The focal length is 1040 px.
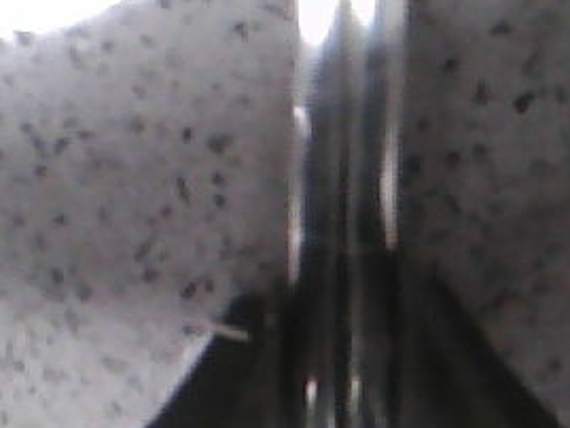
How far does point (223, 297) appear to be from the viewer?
12.5cm

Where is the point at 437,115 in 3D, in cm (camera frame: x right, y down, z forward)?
(1.7, -1.1, 11.5)

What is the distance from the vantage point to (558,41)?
11.1cm

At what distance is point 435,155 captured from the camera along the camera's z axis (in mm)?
117

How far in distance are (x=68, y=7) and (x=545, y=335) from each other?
0.07 m

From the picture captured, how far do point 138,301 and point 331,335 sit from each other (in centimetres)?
2.3

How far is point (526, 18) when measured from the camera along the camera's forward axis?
0.11 metres

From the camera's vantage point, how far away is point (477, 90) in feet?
0.37

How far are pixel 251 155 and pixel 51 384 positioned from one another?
0.04m

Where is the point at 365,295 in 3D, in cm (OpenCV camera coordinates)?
(1.0, 1.0, 12.5)

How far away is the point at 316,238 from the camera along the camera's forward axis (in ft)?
0.40

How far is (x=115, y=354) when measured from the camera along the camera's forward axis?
0.423ft

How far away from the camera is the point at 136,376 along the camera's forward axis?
0.427ft

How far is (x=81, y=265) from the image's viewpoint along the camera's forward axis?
124mm

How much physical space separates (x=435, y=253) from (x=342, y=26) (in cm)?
3.0

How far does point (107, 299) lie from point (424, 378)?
44mm

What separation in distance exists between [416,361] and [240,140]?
3.2 centimetres

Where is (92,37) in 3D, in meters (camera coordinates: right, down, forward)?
(-0.021, -0.019, 0.111)
